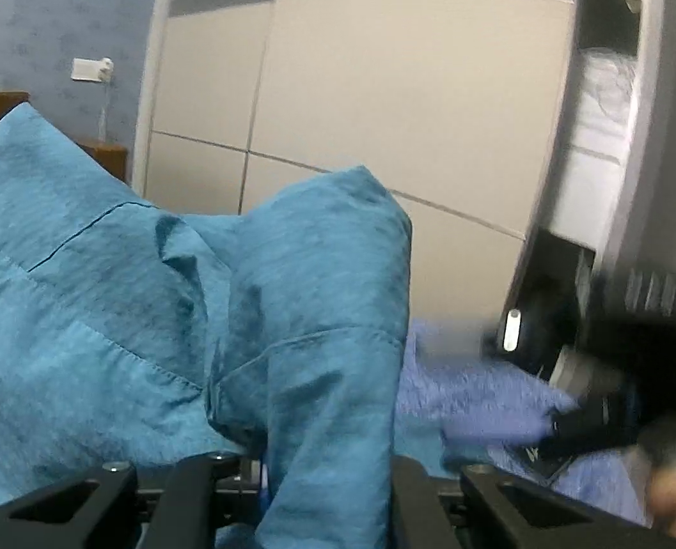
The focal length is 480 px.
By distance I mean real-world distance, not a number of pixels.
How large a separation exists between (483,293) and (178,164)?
1559 millimetres

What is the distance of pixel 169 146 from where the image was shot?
2183 millimetres

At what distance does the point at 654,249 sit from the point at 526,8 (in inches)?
28.36

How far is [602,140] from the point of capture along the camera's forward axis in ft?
3.550

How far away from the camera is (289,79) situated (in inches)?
62.62

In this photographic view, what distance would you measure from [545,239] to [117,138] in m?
2.112

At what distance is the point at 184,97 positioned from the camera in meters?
2.065

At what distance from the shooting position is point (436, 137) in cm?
124.6

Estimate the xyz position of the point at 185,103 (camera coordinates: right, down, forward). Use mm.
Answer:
(-687, -806, 2059)

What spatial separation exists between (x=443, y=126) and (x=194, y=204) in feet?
4.059

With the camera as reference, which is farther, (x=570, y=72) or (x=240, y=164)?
(x=240, y=164)

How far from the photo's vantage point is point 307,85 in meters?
1.533

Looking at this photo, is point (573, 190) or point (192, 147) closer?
point (573, 190)

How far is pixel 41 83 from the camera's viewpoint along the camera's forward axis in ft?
6.079

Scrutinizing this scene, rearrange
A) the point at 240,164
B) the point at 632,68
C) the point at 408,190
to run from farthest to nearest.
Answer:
the point at 240,164
the point at 408,190
the point at 632,68

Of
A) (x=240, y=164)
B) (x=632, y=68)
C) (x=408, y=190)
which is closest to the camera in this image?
(x=632, y=68)

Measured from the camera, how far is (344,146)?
4.768 feet

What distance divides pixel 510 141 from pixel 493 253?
0.286 m

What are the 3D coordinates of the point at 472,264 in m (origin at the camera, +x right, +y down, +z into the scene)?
(0.350, -0.029, 1.226)

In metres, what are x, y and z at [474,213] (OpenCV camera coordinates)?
(0.351, -0.159, 1.201)

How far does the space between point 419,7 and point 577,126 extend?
1.785 feet

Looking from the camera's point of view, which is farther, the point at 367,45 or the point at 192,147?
the point at 192,147

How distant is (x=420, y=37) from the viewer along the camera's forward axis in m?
1.233
